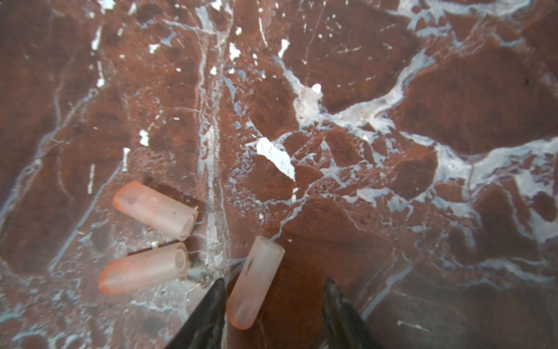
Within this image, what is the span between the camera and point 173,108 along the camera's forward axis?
0.361 ft

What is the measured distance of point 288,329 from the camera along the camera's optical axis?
0.325ft

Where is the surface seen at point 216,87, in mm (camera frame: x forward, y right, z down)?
(110, -31, -46)

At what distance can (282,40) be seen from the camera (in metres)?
0.111

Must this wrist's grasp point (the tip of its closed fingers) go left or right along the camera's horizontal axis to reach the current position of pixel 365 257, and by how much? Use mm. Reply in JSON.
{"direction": "right", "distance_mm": 49}

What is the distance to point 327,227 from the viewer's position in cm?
10.3

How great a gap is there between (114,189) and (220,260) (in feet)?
0.226

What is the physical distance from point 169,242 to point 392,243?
0.117m

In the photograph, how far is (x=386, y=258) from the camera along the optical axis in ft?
0.330

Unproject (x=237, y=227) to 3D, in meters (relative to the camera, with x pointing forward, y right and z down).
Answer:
(0.104, -0.018, 0.025)

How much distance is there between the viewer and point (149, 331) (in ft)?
0.332

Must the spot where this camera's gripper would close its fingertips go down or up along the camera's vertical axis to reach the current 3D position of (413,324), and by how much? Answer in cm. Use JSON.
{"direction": "down", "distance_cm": 1.9}

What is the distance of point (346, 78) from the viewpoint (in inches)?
4.26

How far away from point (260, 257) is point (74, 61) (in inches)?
5.90

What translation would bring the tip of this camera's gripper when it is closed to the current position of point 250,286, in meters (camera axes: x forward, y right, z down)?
(0.007, -0.010, 0.003)

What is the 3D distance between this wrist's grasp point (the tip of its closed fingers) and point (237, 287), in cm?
1.8

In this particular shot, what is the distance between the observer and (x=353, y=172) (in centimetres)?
10.4

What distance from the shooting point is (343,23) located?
0.363 feet

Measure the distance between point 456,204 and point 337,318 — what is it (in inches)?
3.36

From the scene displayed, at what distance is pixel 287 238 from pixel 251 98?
0.242 ft

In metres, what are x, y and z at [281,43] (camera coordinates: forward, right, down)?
(0.111, 0.006, -0.070)

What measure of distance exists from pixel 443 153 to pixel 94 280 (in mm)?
195
